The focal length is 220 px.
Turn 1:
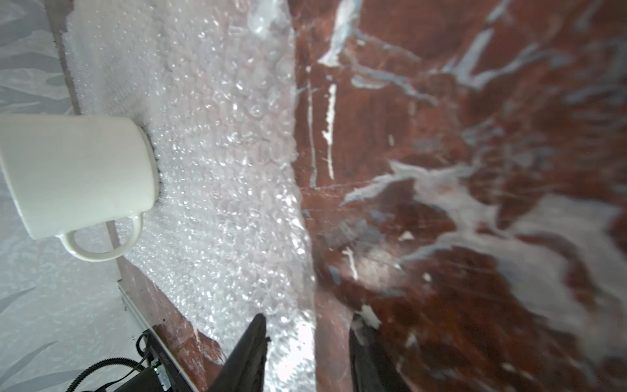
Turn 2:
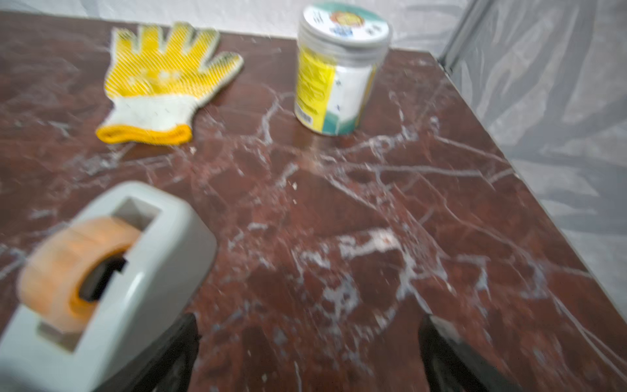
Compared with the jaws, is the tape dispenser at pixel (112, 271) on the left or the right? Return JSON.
{"estimate": "left"}

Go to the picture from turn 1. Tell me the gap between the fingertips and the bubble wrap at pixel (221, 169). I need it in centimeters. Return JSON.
{"estimate_cm": 9.0}

